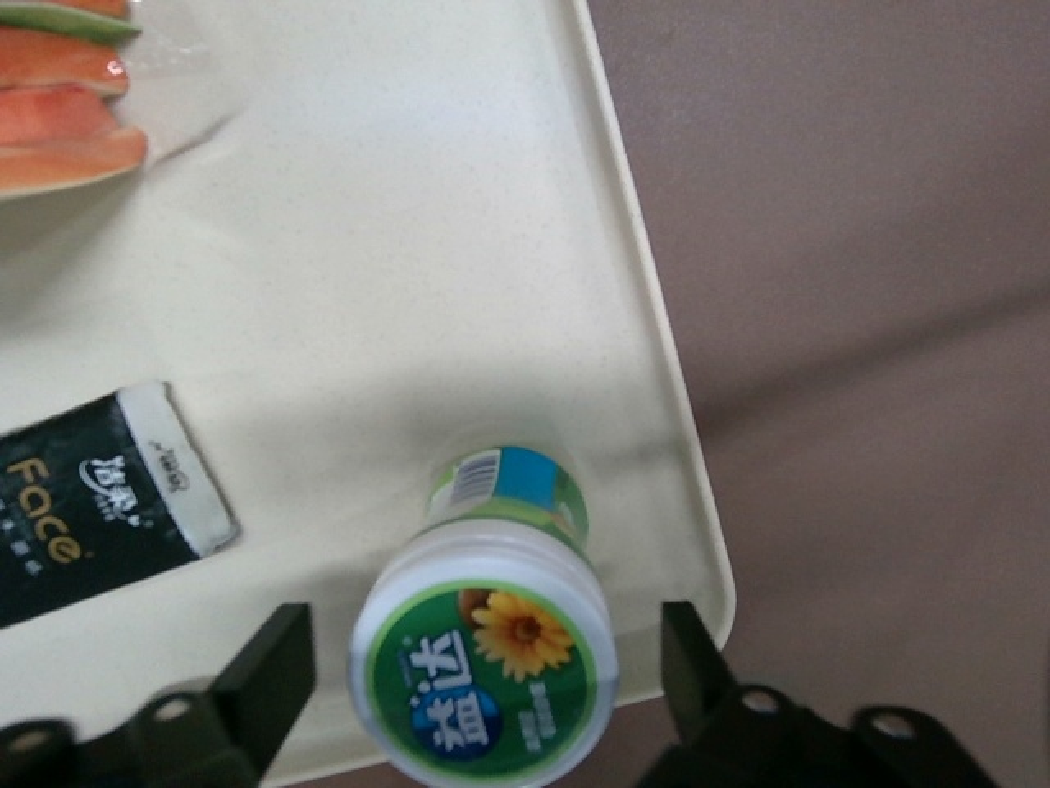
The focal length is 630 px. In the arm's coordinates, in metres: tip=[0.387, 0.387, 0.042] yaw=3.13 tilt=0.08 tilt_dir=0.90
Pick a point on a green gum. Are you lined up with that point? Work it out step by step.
Green gum: pixel (484, 657)
Where the gripper would land: (492, 612)
Gap right in the image: about 0.003 m
Gap up in the image: about 0.010 m, ignoring height (the point only appears below the landing spot because of the viewpoint)
Image right, in the arm's axes = (cos(yaw), sin(yaw)) = (cos(3.13), sin(3.13)) = (-1.000, 0.012)
Image up, in the arm's axes = (-sin(yaw), cos(yaw)) = (-0.012, -1.000)
Move = gap right * image right + gap up * image up = 0.003 * (-1.000, 0.012) + 0.010 * (-0.012, -1.000) = (-0.003, -0.010) m
Target = tip + move = (0.387, 0.387) + (-0.003, -0.010) = (0.384, 0.377) m
Length of the move = sqrt((-0.003)^2 + (-0.010)^2) = 0.010 m
Lined up (within 0.02 m)? 0.010 < 0.02, so yes
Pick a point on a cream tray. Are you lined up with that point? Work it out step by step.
Cream tray: pixel (410, 247)
Where the gripper would land: (492, 612)
Gap right in the image: about -0.027 m
Gap up in the image: about 0.090 m
Image right, in the arm's axes = (cos(yaw), sin(yaw)) = (cos(3.13), sin(3.13)) = (-1.000, 0.012)
Image up, in the arm's axes = (-sin(yaw), cos(yaw)) = (-0.012, -1.000)
Move = gap right * image right + gap up * image up = -0.027 * (-1.000, 0.012) + 0.090 * (-0.012, -1.000) = (0.026, -0.090) m
Target = tip + move = (0.387, 0.387) + (0.026, -0.090) = (0.413, 0.297) m
Length of the move = sqrt(0.026^2 + (-0.090)^2) = 0.094 m
Lined up (within 0.02 m)? 0.094 >= 0.02, so no
